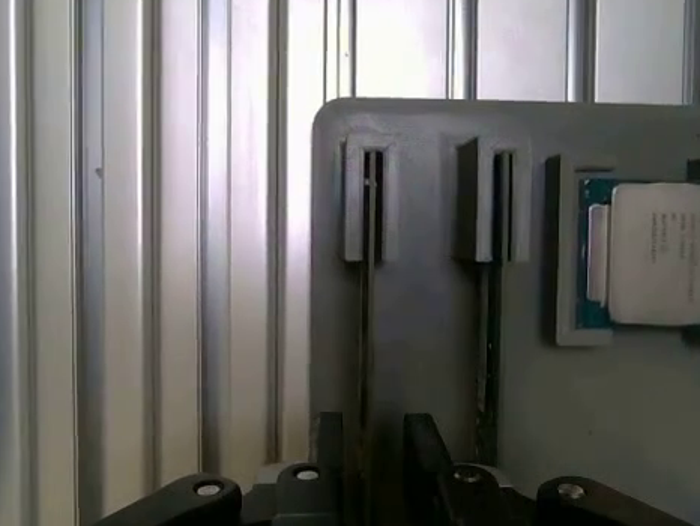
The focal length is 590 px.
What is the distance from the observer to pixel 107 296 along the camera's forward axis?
0.189 metres

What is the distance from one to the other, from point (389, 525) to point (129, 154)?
0.467 ft

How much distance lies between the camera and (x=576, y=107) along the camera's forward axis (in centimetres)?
18.8

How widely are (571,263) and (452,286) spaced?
36 millimetres

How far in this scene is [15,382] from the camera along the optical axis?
18.7cm

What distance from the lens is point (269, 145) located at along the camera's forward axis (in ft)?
0.624

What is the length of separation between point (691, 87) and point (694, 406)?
0.347 ft

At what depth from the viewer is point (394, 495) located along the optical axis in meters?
0.183

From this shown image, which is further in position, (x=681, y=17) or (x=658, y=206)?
(x=681, y=17)

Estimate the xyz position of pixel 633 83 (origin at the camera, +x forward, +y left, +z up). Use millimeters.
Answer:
(196, -93, 59)

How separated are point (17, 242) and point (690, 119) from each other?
0.220 metres

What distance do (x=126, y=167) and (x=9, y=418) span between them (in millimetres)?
90

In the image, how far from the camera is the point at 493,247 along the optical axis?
166mm

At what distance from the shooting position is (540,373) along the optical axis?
0.191 meters

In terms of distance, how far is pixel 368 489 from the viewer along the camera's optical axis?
6.87 inches

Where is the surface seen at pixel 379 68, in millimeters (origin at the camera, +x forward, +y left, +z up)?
(190, -9, 63)

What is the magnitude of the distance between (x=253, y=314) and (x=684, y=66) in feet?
0.546

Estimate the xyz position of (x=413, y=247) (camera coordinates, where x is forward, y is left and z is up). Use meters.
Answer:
(0.186, -0.020, 0.005)

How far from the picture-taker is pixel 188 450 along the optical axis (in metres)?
0.193
